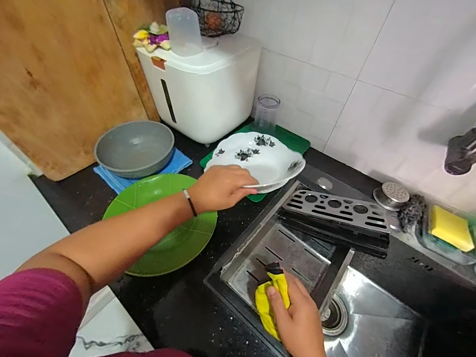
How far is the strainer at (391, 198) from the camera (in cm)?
54.3
